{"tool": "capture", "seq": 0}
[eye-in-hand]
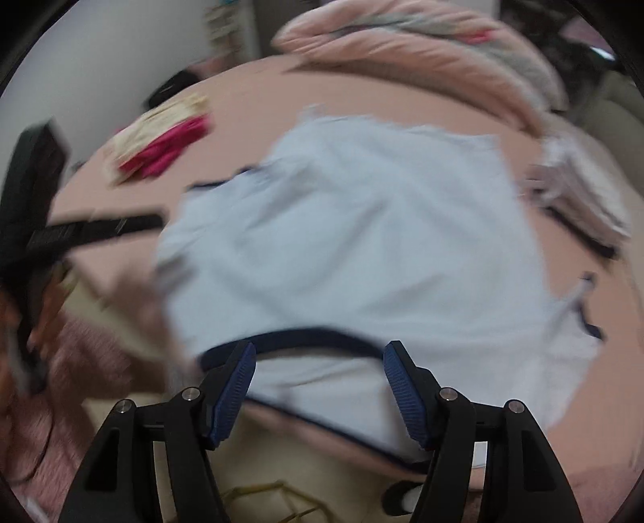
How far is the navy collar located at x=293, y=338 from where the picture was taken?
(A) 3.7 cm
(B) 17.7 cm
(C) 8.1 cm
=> (B) 17.7 cm
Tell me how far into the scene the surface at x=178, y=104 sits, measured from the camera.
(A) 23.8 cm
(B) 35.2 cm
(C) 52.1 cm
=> (B) 35.2 cm
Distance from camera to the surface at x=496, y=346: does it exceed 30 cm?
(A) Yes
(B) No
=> (B) No
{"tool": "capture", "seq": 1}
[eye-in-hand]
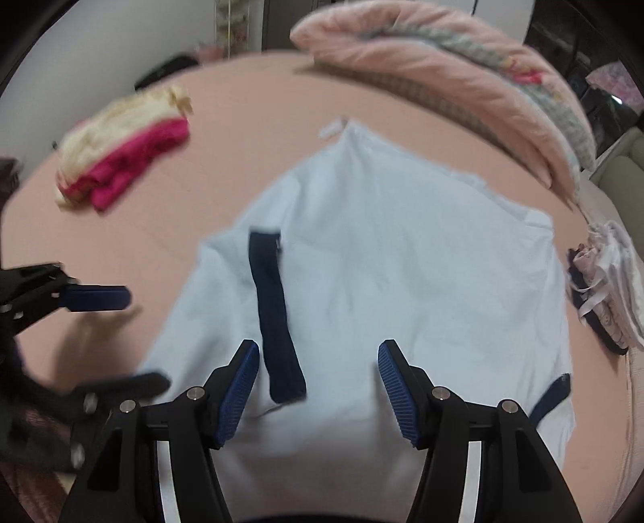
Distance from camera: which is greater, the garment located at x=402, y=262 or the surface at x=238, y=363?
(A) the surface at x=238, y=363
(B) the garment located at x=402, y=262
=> (B) the garment located at x=402, y=262
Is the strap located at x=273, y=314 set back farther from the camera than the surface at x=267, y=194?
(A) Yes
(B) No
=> (B) No
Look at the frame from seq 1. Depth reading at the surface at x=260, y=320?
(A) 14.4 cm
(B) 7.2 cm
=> (A) 14.4 cm
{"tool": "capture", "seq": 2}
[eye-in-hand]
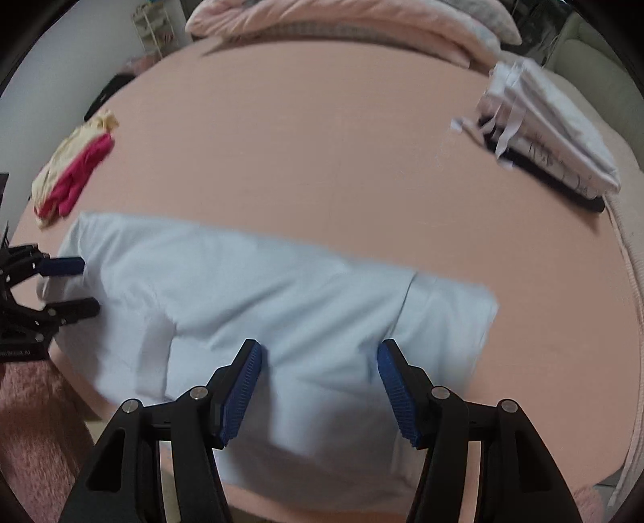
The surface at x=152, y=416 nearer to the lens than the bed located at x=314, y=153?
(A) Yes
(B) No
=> (A) Yes
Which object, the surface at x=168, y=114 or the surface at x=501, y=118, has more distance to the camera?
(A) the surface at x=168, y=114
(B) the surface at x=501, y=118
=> (A) the surface at x=168, y=114
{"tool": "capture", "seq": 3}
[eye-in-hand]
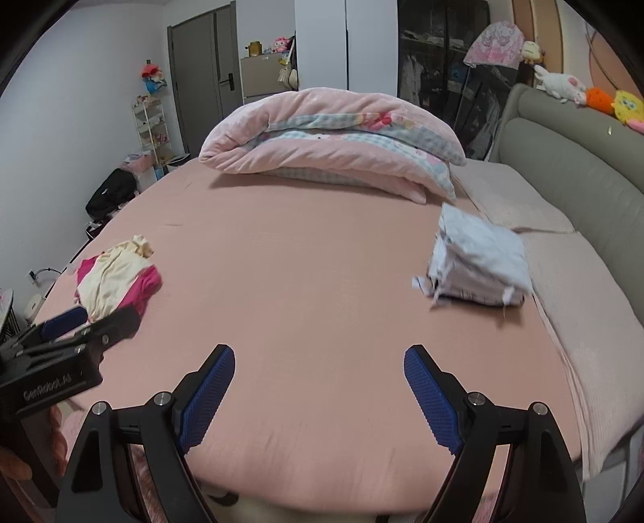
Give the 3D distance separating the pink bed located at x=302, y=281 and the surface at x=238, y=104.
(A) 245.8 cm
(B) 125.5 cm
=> (A) 245.8 cm
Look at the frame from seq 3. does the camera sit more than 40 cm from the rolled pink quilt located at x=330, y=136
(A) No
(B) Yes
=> (B) Yes
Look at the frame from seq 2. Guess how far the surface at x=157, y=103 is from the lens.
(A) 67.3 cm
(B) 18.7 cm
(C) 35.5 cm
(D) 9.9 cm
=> (C) 35.5 cm
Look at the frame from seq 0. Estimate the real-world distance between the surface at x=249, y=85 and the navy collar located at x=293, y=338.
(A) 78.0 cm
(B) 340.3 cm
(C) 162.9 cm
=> (A) 78.0 cm
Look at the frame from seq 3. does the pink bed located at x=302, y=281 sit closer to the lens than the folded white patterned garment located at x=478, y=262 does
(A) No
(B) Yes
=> (A) No
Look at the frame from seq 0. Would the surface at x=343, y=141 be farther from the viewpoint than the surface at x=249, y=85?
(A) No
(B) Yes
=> (A) No
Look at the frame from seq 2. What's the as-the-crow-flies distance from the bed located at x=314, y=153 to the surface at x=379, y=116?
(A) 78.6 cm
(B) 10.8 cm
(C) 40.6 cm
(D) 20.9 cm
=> (B) 10.8 cm
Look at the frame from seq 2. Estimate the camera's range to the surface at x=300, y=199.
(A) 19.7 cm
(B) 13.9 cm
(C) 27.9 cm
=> (A) 19.7 cm
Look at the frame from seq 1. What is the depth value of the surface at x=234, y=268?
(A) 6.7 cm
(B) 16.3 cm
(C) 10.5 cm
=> (B) 16.3 cm
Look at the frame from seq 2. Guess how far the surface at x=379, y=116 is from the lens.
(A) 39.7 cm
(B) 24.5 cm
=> (B) 24.5 cm
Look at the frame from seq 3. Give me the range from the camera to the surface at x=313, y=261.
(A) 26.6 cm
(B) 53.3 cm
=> (B) 53.3 cm
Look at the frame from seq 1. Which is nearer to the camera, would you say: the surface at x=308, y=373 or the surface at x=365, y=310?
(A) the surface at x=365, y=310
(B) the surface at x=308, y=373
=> (B) the surface at x=308, y=373
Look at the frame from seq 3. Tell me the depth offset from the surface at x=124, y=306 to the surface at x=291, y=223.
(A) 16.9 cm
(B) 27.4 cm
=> (B) 27.4 cm
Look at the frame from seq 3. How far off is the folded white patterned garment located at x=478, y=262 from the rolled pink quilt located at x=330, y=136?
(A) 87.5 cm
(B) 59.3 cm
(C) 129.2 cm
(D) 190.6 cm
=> (B) 59.3 cm
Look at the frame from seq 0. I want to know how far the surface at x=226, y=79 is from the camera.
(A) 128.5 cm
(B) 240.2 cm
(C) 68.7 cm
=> (C) 68.7 cm
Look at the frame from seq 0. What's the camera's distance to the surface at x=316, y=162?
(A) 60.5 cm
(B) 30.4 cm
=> (B) 30.4 cm
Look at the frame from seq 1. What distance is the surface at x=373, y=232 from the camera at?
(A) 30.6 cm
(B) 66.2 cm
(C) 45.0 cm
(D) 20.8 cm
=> (D) 20.8 cm
